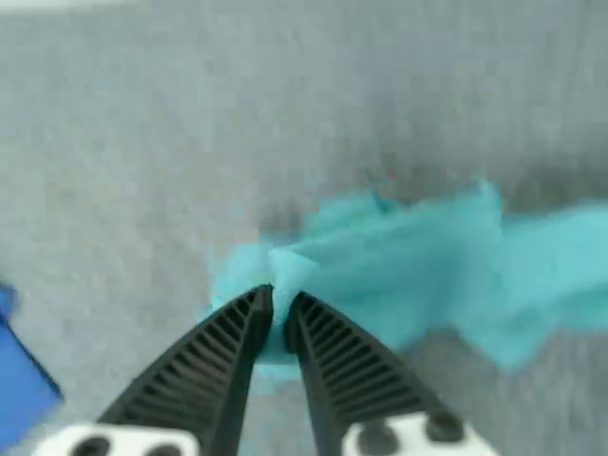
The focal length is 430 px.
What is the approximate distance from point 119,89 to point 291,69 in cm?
14.5

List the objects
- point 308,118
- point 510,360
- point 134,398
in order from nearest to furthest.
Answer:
1. point 134,398
2. point 510,360
3. point 308,118

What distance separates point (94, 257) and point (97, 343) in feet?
0.207

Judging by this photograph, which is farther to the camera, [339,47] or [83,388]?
[339,47]

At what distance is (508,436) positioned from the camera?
11.71 inches

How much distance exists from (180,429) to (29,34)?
0.420 m

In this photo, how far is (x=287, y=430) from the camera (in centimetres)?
29.8

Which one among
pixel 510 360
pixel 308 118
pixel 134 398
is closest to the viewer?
pixel 134 398

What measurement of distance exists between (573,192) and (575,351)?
12.1cm

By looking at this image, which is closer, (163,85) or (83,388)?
(83,388)

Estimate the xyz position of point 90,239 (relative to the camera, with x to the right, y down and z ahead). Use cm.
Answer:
(-16.2, 0.8, 32.9)

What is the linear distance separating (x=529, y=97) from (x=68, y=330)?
16.04 inches

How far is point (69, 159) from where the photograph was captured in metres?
0.345

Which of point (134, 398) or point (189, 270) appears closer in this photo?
point (134, 398)

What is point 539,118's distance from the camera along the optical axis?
1.167 feet

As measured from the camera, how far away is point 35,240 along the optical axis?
1.080 ft

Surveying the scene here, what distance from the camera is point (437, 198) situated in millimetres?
338

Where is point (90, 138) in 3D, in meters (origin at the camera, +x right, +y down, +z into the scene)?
(-0.171, -0.074, 0.349)

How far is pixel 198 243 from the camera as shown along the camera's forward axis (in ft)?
1.077

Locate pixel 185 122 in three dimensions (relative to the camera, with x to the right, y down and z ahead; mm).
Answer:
(-96, -88, 353)

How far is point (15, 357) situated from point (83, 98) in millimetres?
208

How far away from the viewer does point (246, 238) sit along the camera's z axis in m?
0.330

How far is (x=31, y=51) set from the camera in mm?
369
